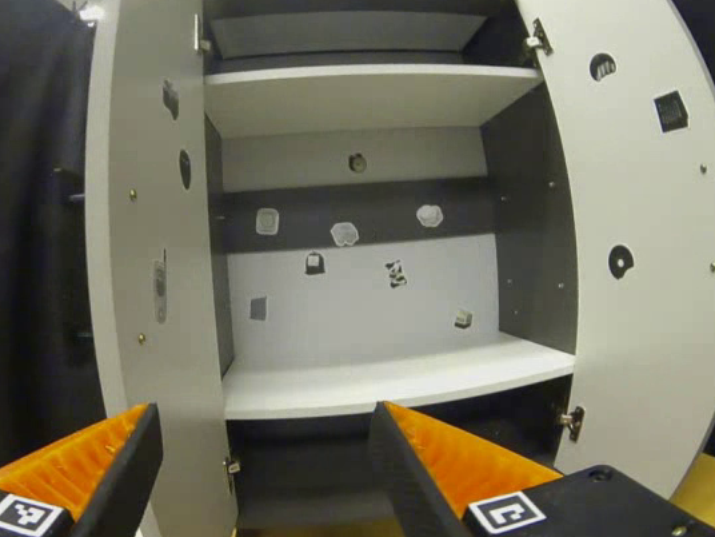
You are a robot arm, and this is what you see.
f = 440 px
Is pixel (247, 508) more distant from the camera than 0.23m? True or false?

true

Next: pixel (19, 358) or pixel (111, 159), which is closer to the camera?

pixel (111, 159)

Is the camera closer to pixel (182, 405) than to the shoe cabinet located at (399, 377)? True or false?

true

